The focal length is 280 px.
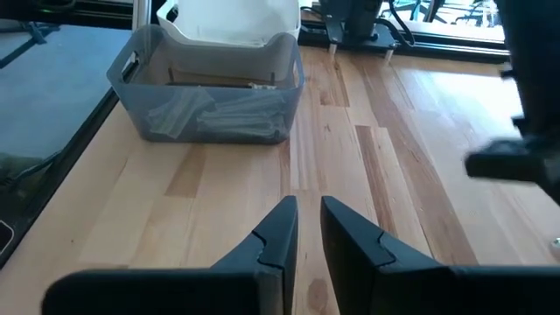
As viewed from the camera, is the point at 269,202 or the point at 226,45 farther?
the point at 226,45

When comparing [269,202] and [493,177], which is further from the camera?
[269,202]

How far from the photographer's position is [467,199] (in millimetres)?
309

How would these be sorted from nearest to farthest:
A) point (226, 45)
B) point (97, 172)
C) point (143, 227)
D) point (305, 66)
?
point (143, 227) → point (97, 172) → point (226, 45) → point (305, 66)

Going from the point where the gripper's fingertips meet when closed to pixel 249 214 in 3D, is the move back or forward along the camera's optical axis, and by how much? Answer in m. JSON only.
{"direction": "forward", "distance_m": 0.163}

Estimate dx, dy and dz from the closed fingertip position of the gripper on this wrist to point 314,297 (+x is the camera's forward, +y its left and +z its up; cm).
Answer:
(11.6, -1.3, -9.2)

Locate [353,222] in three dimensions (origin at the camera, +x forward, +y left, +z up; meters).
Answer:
(0.081, -0.020, -0.018)

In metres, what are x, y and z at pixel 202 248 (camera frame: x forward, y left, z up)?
(0.244, 0.071, -0.078)

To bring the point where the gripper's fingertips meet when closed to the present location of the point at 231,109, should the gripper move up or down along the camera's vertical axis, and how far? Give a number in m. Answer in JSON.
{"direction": "up", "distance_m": 0.071}

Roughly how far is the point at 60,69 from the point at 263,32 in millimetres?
2113

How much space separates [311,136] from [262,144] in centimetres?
6.3

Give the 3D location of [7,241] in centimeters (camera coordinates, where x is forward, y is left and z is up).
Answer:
(22.1, 21.8, -6.4)

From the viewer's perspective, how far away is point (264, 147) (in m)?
0.336

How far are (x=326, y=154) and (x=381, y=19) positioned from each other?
1.178 feet

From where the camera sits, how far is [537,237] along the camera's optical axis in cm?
28.4

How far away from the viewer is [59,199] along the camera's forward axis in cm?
26.4

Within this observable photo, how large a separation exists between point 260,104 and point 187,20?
27.9cm

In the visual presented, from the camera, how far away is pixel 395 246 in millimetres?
67

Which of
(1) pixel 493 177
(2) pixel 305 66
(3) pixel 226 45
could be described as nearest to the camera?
(1) pixel 493 177

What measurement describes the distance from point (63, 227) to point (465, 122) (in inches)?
19.53

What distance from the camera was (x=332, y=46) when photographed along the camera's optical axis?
502 mm

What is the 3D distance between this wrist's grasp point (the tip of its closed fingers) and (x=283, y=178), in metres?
0.197

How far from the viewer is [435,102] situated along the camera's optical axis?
433mm

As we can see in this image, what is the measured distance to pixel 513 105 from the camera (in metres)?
0.450

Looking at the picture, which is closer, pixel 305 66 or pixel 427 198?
pixel 427 198

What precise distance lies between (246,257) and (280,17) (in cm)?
46.0

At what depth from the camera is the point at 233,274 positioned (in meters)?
0.035
